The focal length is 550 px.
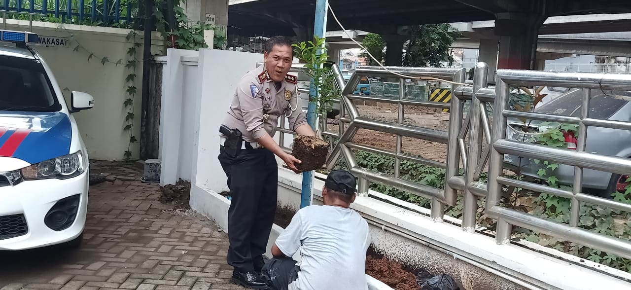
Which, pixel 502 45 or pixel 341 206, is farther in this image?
pixel 502 45

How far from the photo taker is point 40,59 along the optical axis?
5285mm

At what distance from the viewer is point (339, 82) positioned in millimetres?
4711

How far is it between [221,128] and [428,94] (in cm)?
148

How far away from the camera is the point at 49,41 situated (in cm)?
839

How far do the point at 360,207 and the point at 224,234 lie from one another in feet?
5.40

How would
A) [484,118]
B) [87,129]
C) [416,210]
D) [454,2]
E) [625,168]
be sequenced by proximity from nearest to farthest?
[625,168] < [484,118] < [416,210] < [87,129] < [454,2]

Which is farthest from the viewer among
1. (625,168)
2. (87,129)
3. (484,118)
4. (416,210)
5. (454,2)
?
(454,2)

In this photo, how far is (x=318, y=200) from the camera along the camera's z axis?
15.4 ft

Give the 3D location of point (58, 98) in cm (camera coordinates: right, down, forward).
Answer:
(-233, -42, 502)

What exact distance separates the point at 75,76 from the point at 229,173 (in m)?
5.57

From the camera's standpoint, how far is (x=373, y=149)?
14.0ft

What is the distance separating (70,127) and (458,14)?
2818 cm

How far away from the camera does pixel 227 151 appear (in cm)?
397

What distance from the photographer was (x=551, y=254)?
3.13m

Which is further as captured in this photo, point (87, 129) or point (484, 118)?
point (87, 129)

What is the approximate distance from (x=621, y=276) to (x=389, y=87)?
2.03 meters

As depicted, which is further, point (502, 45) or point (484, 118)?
point (502, 45)

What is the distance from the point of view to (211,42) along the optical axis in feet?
30.0

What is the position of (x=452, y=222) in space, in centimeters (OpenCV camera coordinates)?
(94, 53, 379)

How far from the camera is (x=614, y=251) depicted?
2764 millimetres

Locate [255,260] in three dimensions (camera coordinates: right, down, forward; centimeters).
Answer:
(-45, 86, 414)

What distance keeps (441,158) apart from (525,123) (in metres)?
2.89
